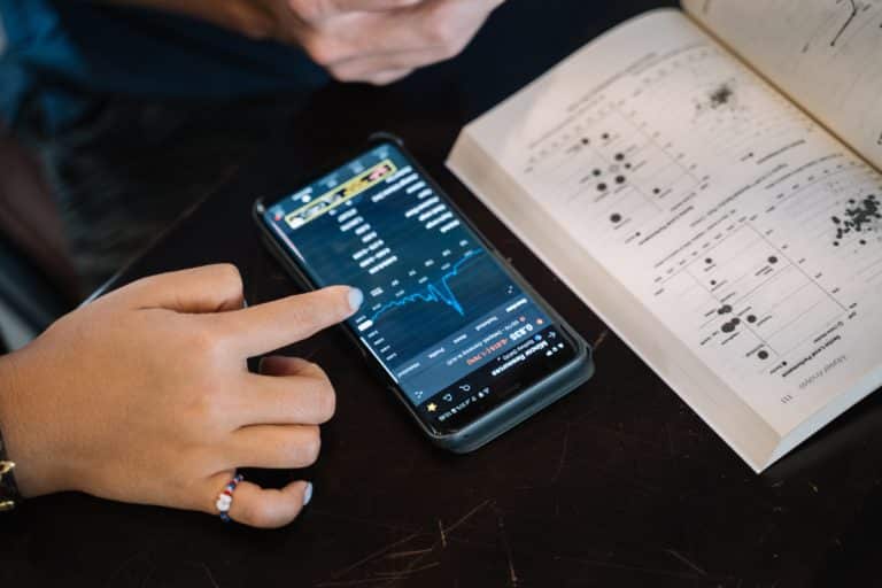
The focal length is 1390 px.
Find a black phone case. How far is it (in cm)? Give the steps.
Position in the image: (507, 408)
Edges: (258, 199), (541, 408)
Size in pixels = sqrt((541 - 258)^2 + (408 - 199)^2) = 352 px
True size ≈ 16.4 cm
Distance from the camera = focal length * true size / size in pixels = 1390 * 16.4 / 352 = 64.8 cm
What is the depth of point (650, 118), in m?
0.702
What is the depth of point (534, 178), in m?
0.692
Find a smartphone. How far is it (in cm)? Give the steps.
Position in the image: (426, 295)
Edges: (311, 180), (536, 410)
Size in pixels = sqrt((536 - 311)^2 + (410 - 180)^2) = 322 px
True size ≈ 15.4 cm
Distance from the camera = focal length * true size / size in pixels = 1390 * 15.4 / 322 = 66.5 cm
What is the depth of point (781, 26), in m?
0.677
